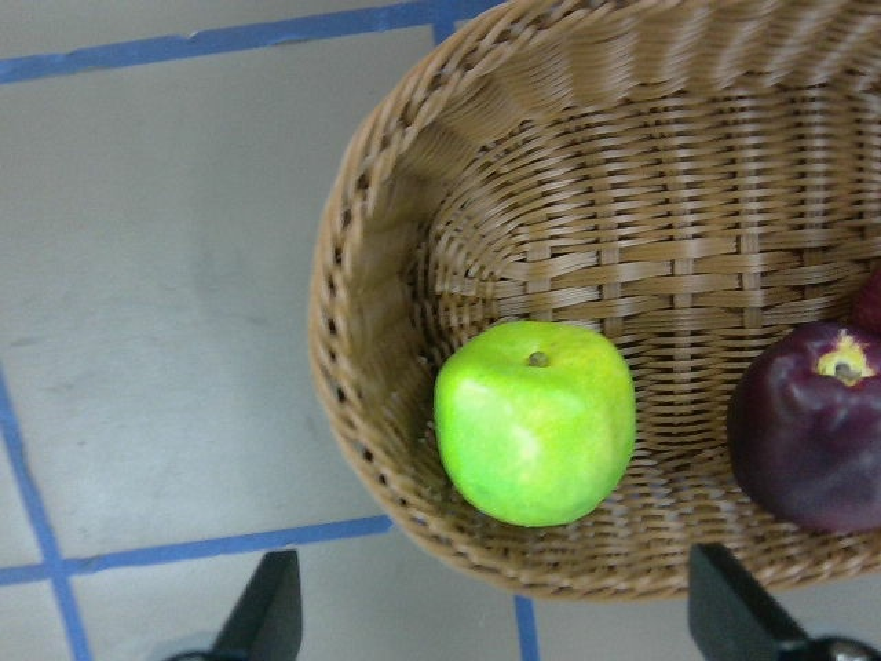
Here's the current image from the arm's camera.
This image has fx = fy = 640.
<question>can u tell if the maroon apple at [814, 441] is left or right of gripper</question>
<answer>Right, no doubt.</answer>
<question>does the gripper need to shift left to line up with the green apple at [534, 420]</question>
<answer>No</answer>
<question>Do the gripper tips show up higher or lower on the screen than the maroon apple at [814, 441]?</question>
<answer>The gripper tips are lower in the picture.</answer>
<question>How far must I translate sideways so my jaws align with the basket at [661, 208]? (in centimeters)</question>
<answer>Maybe 8.5 cm to the right.</answer>
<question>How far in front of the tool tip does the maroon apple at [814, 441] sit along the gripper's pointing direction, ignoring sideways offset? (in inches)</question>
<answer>Approx. 3.6 in.</answer>
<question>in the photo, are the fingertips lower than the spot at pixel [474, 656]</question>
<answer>No.</answer>
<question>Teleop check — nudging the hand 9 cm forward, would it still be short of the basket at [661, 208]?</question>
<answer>Yes</answer>
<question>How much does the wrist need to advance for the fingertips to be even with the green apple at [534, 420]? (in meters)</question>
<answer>0.078 m or so.</answer>
